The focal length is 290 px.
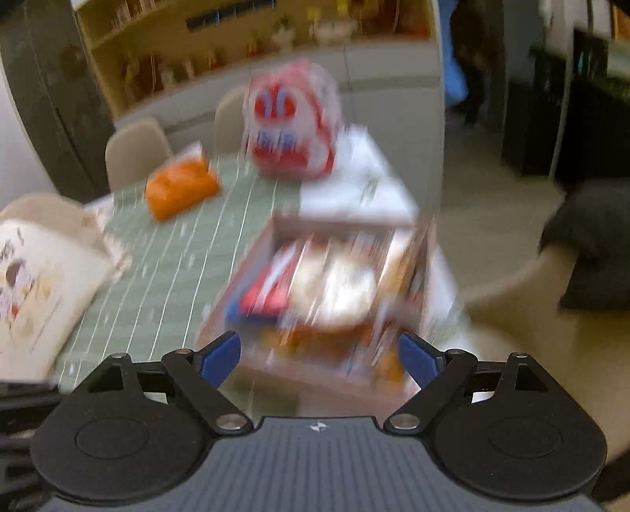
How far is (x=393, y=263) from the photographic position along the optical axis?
0.932ft

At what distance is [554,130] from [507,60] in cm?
101.7

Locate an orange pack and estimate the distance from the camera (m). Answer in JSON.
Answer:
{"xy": [181, 187], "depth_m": 0.519}

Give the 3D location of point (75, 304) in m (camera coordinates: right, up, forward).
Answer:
(-0.424, -0.066, 0.376)

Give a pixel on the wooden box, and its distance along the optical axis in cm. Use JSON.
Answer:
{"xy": [260, 244], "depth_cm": 34.6}

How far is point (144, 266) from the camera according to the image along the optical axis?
0.451 meters

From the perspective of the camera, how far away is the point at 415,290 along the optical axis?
0.282 metres

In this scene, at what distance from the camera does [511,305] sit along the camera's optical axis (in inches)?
20.47

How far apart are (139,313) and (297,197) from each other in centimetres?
32.2

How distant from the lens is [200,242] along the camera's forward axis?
46.5cm

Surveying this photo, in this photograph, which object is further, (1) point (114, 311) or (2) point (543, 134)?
(2) point (543, 134)

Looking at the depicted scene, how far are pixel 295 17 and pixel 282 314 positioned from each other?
148.9 centimetres

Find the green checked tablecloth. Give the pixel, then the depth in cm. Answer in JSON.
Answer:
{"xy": [177, 268], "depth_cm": 43.0}

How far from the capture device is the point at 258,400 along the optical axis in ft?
0.875

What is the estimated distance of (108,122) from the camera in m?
1.195

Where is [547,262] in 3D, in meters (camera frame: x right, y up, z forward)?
(0.431, 0.008, 0.431)

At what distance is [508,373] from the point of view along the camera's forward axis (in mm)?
70

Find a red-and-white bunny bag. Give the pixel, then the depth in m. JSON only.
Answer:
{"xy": [291, 126], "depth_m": 0.458}

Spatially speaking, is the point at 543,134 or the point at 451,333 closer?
the point at 451,333

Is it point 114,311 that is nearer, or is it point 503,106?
point 114,311

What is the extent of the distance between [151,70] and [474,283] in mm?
2037
